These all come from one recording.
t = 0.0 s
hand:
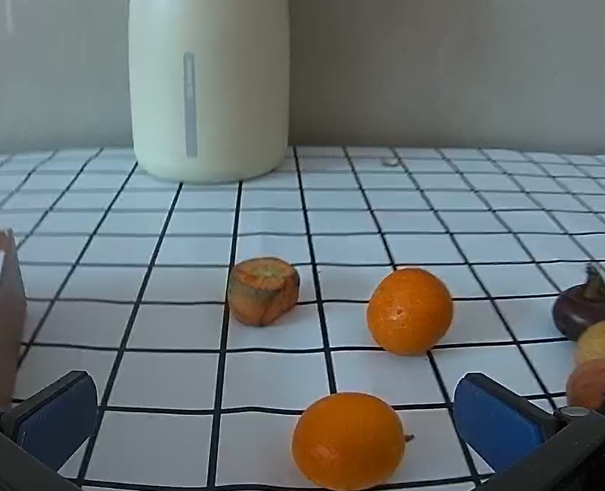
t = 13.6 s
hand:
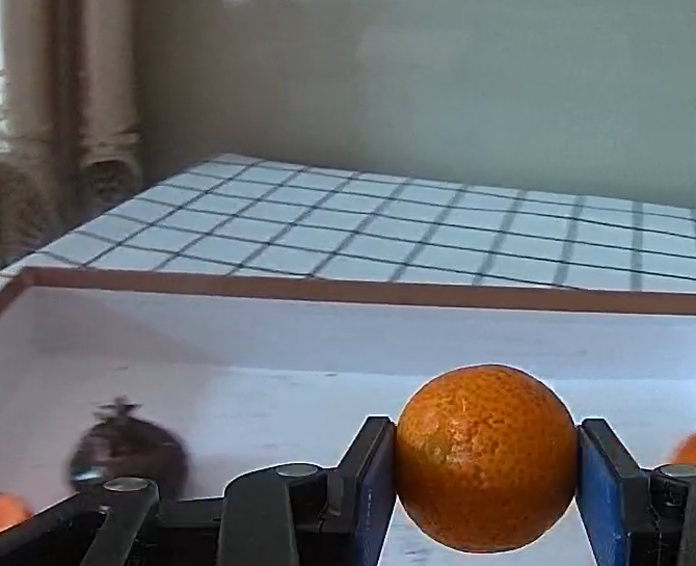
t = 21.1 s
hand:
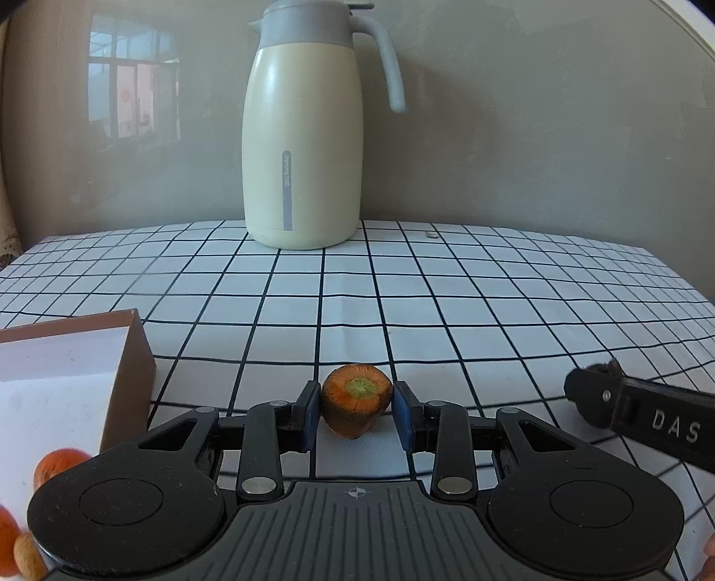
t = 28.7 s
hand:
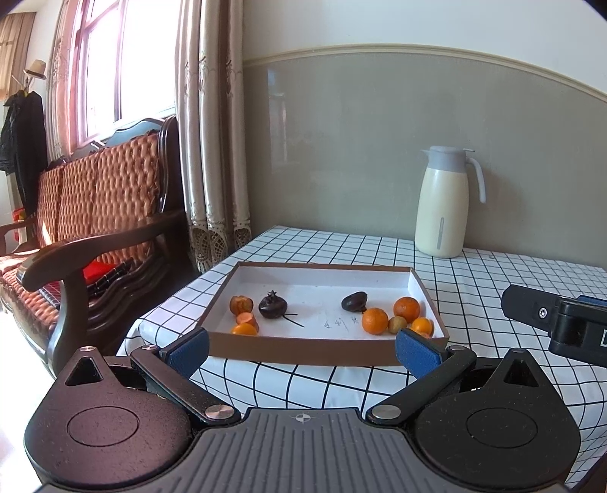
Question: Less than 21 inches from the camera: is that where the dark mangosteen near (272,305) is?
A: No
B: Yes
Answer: B

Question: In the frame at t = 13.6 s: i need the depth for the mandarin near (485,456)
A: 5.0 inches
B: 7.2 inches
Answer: A

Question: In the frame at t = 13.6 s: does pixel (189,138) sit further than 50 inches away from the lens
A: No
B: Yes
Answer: A

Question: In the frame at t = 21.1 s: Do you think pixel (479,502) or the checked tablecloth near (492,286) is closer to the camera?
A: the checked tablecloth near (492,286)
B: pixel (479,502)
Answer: B

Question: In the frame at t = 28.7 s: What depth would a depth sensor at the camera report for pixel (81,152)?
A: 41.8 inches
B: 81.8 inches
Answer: A

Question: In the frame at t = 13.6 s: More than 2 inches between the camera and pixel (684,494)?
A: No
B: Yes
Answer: B

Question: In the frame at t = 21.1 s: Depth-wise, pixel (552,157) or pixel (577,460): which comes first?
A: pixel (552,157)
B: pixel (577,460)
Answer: B

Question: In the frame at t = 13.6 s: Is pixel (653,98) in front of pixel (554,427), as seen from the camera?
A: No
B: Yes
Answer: A

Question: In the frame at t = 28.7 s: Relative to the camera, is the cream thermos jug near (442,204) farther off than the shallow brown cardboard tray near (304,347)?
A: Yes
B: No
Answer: A

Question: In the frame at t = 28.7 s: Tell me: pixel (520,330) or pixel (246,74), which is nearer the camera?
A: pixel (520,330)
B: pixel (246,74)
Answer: A

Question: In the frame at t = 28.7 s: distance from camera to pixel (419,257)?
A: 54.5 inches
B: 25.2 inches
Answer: B

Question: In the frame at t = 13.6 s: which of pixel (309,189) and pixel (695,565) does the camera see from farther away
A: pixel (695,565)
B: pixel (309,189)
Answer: B

